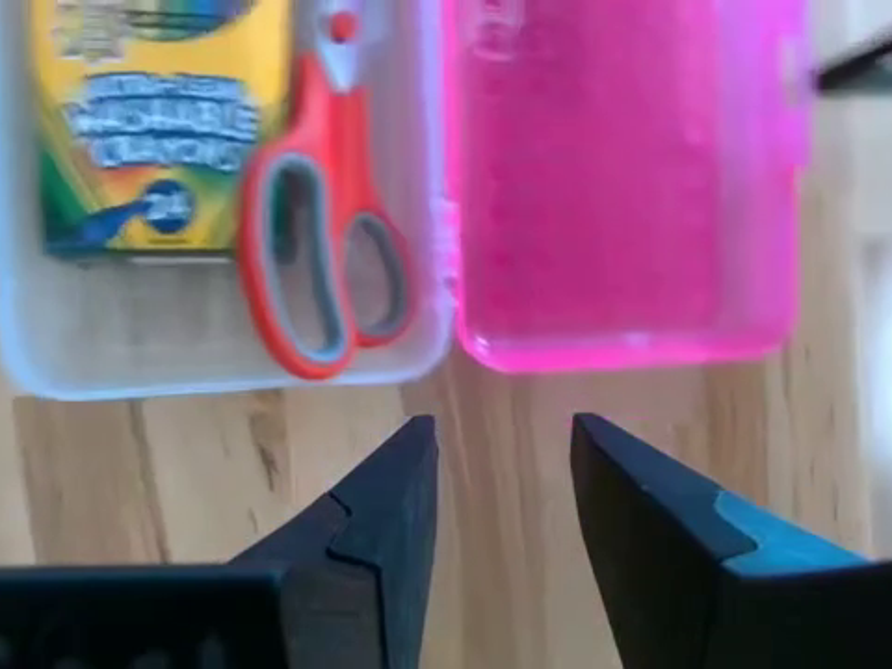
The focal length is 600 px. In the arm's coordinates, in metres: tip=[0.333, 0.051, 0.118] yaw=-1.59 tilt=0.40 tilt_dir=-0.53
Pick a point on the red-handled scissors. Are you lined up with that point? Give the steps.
Red-handled scissors: pixel (324, 244)
Spot straight below the gripper: (415, 380)
Offset right in the picture ~ -0.034 m
Offset up in the picture ~ 0.046 m
Picture right, in the arm's axes = (cos(yaw), sin(yaw)) = (cos(-1.59), sin(-1.59)) = (-0.019, -1.000)
Picture up, in the arm's axes = (-sin(yaw), cos(yaw)) = (1.000, -0.019)
Move = offset right * picture right + offset up * picture up = -0.034 * (-0.019, -1.000) + 0.046 * (1.000, -0.019) = (0.047, 0.033) m
Goal = tip + move = (0.333, 0.051) + (0.047, 0.033) = (0.380, 0.084) m
Distance to move = sqrt(0.047**2 + 0.033**2) = 0.057 m
Lined up (within 0.02 m)? 0.057 >= 0.02, so no
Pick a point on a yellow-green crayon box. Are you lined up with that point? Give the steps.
Yellow-green crayon box: pixel (157, 131)
Spot straight below the gripper: (415, 380)
Offset right in the picture ~ -0.084 m
Offset up in the picture ~ 0.079 m
Picture right, in the arm's axes = (cos(yaw), sin(yaw)) = (cos(-1.59), sin(-1.59)) = (-0.019, -1.000)
Picture up, in the arm's axes = (-sin(yaw), cos(yaw)) = (1.000, -0.019)
Move = offset right * picture right + offset up * picture up = -0.084 * (-0.019, -1.000) + 0.079 * (1.000, -0.019) = (0.081, 0.082) m
Goal = tip + move = (0.333, 0.051) + (0.081, 0.082) = (0.414, 0.133) m
Distance to move = sqrt(0.081**2 + 0.082**2) = 0.115 m
Lined up (within 0.02 m)? 0.115 >= 0.02, so no
